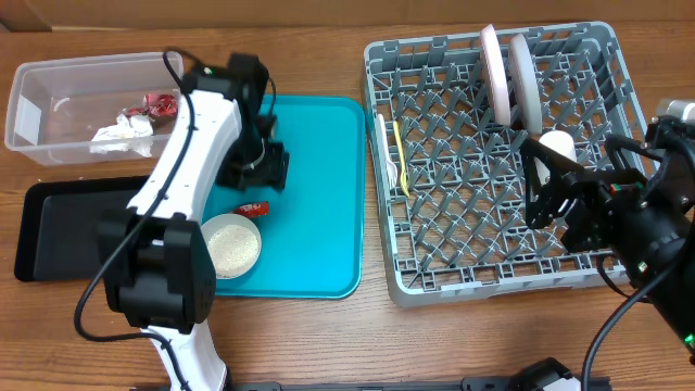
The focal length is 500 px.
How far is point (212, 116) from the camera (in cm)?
55.4
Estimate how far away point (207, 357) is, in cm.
63.1
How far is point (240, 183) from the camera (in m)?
0.756
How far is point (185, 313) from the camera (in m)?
0.488
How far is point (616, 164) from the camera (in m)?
0.470
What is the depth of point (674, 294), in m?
0.338
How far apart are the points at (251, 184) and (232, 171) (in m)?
0.034
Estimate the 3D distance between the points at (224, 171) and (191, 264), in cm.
30.5
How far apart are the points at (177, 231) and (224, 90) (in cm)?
19.7
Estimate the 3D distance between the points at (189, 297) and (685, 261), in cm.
40.7
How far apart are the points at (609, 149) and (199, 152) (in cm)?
41.0
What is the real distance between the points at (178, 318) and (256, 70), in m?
0.367
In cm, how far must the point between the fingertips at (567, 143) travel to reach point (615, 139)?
4.8
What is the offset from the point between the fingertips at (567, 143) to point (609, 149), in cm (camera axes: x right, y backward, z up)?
4.6, -1.2, -0.4
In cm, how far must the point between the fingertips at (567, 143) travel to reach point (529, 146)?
5.3
